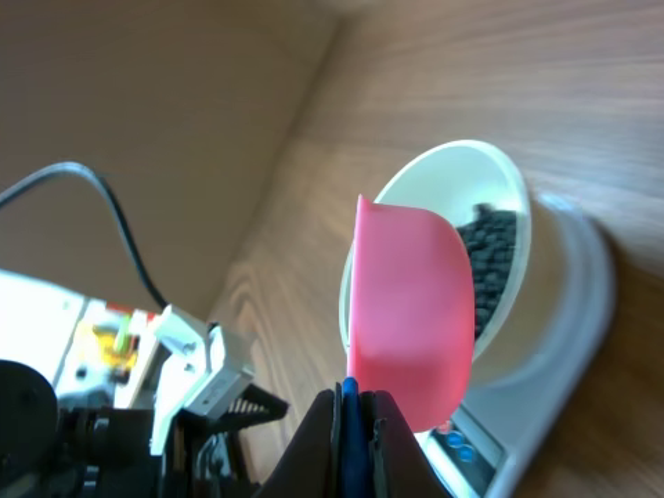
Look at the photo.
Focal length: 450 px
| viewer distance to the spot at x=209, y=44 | 88 centimetres |
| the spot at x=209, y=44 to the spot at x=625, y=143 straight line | 80 centimetres |
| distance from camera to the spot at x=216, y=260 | 103 centimetres |
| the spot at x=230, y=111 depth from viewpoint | 93 centimetres |
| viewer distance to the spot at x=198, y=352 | 27 centimetres |
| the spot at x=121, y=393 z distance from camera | 223 centimetres |
